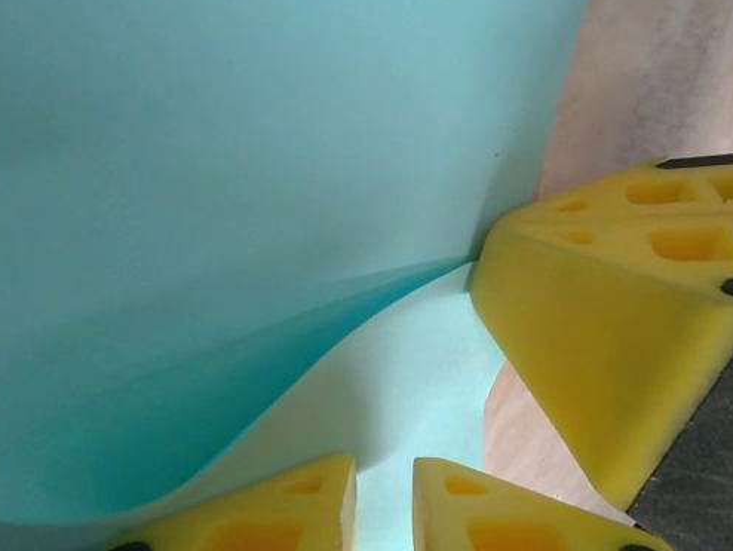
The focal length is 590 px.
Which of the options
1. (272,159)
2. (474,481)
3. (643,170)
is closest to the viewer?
(272,159)

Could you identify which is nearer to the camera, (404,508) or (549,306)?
(549,306)

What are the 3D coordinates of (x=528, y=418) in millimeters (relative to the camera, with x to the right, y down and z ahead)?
(41, 36, 148)

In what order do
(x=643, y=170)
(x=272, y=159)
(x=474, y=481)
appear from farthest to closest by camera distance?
(x=643, y=170) → (x=474, y=481) → (x=272, y=159)

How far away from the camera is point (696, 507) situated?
6.5 cm

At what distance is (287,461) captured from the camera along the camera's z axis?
0.083 m

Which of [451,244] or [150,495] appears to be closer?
[150,495]

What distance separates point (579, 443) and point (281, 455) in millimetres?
40

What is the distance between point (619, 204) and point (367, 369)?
1.81 inches

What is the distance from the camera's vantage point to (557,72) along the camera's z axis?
9.2cm

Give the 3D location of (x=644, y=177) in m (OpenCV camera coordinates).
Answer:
(0.048, -0.017, 0.098)

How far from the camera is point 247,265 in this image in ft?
0.211

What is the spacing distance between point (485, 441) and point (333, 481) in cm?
6.3

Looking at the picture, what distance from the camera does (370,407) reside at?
93 mm

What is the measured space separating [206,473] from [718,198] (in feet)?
0.257

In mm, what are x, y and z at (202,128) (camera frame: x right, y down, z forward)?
(-15, -14, 54)

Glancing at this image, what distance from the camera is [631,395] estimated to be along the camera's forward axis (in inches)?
2.53

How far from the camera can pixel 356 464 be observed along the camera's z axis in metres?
0.096

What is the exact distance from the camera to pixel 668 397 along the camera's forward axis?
0.060 metres

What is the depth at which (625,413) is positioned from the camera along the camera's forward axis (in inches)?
2.57

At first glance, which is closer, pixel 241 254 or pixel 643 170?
pixel 241 254

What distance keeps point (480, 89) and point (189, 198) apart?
0.044 m
